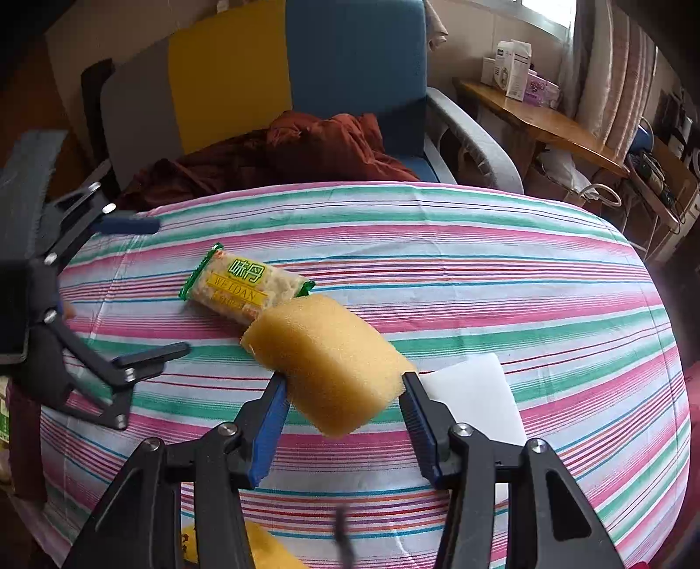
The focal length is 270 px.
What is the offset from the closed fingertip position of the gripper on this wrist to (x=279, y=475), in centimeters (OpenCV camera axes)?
(-4.2, 7.0, 1.3)

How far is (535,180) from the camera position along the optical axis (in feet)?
1.85

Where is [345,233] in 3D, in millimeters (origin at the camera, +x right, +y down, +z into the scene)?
(1, -68, 244)

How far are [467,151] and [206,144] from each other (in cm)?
73.4

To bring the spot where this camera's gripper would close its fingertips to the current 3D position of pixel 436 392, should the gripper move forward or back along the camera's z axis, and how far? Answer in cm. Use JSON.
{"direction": "forward", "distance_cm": 2.2}

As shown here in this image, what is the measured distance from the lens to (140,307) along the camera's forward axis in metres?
0.21

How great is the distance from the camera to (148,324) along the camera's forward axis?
0.20 metres

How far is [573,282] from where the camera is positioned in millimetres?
208

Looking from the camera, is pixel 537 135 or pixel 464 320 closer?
pixel 464 320

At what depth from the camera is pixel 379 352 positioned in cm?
11.5

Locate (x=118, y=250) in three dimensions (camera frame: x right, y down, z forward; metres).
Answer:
(-0.298, -0.074, 0.258)

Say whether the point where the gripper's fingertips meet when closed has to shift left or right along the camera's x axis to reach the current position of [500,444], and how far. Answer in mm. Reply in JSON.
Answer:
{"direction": "right", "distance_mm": 49}

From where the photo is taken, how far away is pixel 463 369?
156mm

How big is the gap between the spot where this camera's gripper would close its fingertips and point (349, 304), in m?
0.09

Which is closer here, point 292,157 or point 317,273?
point 317,273

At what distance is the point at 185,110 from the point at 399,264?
83.0cm

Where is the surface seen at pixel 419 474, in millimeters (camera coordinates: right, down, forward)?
(47, 105, 140)

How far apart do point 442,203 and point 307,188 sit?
0.500ft

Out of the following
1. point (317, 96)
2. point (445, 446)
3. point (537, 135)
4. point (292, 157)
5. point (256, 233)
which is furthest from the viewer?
point (317, 96)

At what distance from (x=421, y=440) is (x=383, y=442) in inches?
3.39

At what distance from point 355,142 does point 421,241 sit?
0.535 feet

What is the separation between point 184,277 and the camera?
0.742ft

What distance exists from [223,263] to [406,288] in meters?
0.15

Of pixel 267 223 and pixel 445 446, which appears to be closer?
pixel 445 446

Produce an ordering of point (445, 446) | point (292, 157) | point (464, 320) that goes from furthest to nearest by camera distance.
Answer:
point (292, 157)
point (464, 320)
point (445, 446)

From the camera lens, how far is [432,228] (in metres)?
0.24

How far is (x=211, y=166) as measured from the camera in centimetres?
54.6
